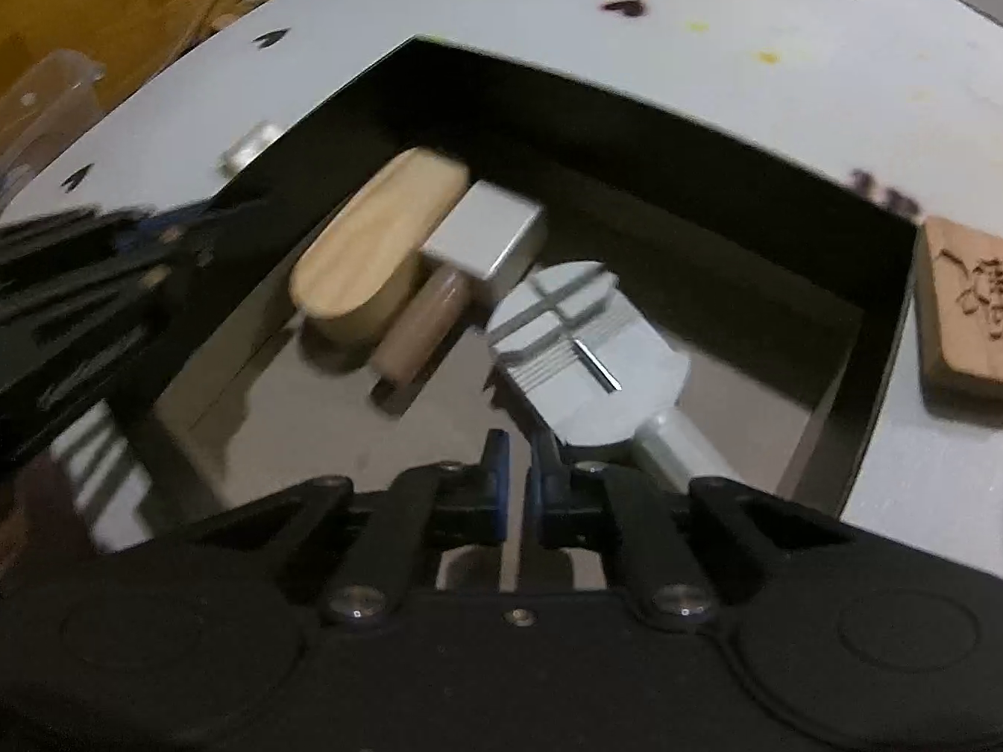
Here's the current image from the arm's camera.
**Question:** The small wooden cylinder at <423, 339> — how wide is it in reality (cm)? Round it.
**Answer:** 2 centimeters

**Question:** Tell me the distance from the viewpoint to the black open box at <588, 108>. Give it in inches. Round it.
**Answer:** 7 inches

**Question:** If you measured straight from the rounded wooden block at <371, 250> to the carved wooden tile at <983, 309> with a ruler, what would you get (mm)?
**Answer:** 235 millimeters

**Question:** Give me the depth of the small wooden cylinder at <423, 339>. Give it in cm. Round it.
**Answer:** 18 centimeters

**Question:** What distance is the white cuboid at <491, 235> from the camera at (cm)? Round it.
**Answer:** 20 centimeters

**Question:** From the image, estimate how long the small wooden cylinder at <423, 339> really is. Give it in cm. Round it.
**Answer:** 5 centimeters

